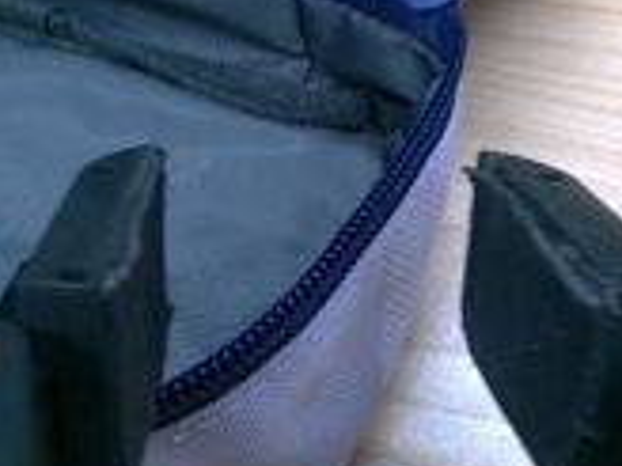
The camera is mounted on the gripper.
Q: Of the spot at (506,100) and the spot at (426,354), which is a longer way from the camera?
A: Between the spot at (506,100) and the spot at (426,354), the object deeper in the scene is the spot at (506,100).
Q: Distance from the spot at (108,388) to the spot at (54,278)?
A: Going straight from the spot at (54,278) to the spot at (108,388) covers 11 millimeters.
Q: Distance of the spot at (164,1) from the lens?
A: Along the camera's viewing axis, the spot at (164,1) is 172 millimeters out.
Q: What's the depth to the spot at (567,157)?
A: Measured from the camera, the spot at (567,157) is 166 millimeters away.
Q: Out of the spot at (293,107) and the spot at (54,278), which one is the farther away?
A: As for the spot at (293,107) and the spot at (54,278), the farther away is the spot at (293,107).
